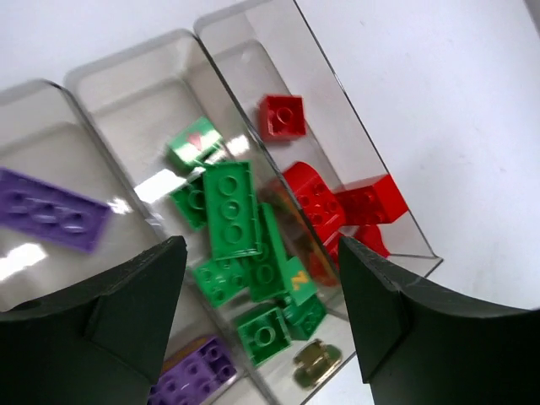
**Question:** With an aperture of 0.015 m, is the gripper wide enough for the green lego @ column 261, row 328? True or false?
**Answer:** false

**Question:** Horizontal direction for moving the purple lego @ column 38, row 208 to the green lego @ column 261, row 328? (left/right)
**Answer:** right

**Question:** Looking at the picture, would you say the green brick @ column 199, row 139 is left or right of the purple lego @ column 38, row 208?
**Answer:** right

